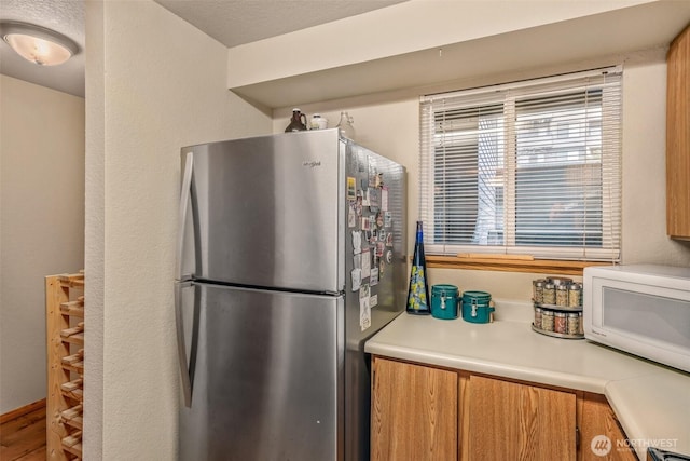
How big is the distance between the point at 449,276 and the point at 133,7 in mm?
1913

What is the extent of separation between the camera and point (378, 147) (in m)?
1.99

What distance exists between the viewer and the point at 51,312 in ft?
6.03

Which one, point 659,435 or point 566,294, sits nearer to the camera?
point 659,435

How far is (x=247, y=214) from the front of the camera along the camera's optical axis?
1328 mm

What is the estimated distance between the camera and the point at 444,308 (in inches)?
66.7

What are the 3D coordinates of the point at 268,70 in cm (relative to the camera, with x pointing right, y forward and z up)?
(-41, 182, 85)

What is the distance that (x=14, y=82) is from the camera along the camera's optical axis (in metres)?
2.38

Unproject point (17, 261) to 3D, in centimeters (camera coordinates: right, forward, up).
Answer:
(-233, 242, -22)

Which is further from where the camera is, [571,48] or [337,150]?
[571,48]

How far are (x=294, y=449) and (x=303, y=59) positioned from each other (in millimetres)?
1729

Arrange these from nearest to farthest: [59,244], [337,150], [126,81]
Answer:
[337,150], [126,81], [59,244]

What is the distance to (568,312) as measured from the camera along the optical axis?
4.62 feet

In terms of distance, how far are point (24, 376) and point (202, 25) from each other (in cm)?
276

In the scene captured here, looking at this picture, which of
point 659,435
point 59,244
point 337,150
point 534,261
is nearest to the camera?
point 659,435

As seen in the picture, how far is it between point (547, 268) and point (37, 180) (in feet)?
11.2

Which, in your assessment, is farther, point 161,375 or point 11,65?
point 11,65

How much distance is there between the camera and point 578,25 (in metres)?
1.29

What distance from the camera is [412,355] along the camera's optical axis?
125cm

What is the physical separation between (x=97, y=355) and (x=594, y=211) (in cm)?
223

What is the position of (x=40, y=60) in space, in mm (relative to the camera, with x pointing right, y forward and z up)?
(-1629, 1822, 905)

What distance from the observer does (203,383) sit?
4.68ft

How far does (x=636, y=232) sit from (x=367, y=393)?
1374 mm
